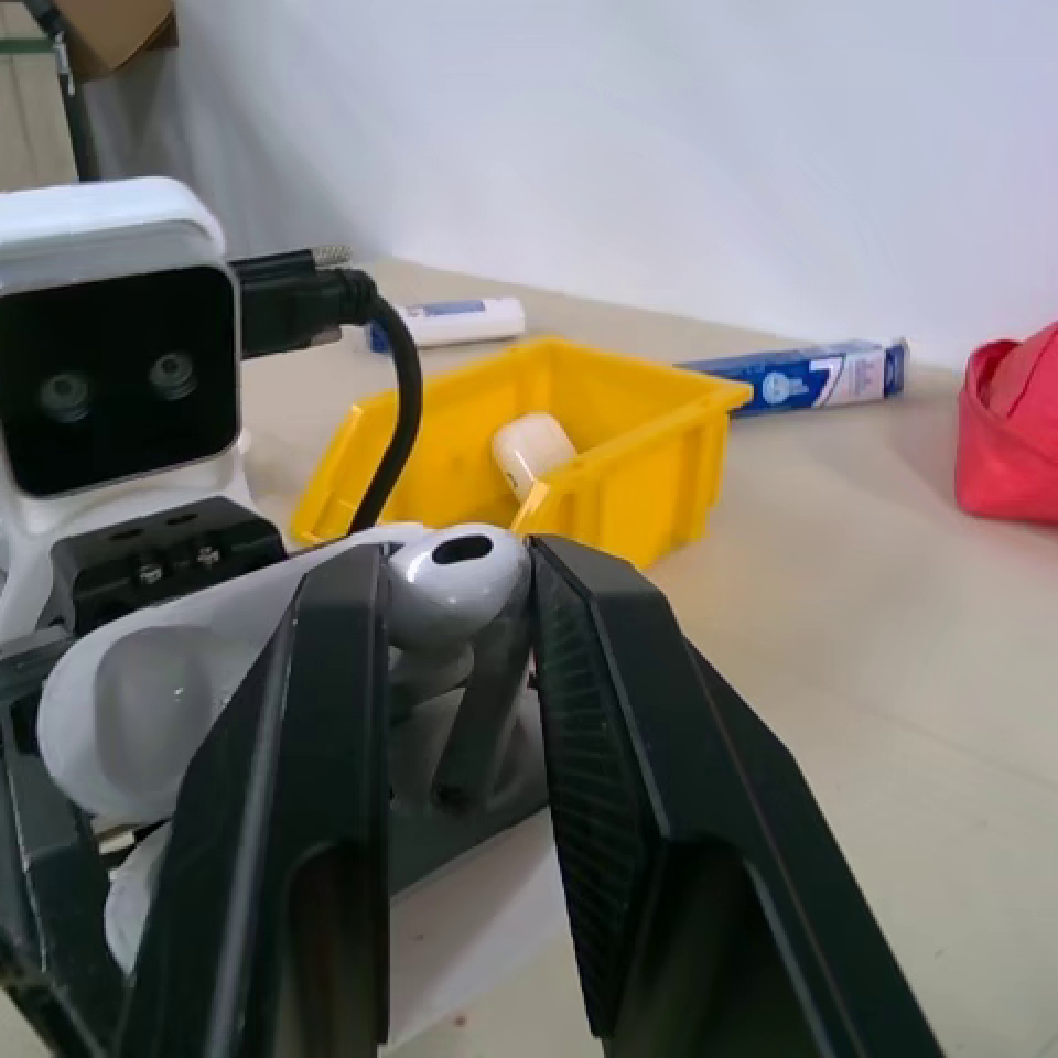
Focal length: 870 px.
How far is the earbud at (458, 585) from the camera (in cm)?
9.7
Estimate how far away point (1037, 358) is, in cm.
51.2
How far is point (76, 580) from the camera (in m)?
0.140
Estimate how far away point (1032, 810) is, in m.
0.291
